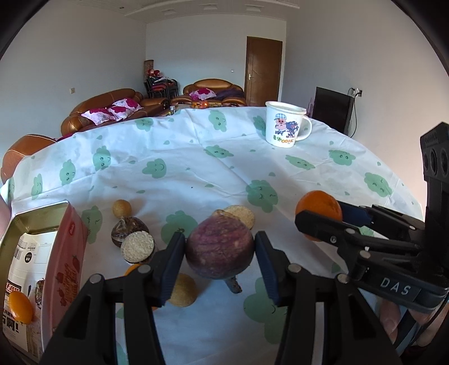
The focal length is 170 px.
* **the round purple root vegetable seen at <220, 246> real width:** 4.4 cm
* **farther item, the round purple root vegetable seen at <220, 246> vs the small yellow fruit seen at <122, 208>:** the small yellow fruit
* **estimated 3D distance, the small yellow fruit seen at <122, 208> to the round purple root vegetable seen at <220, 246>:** 14.5 cm
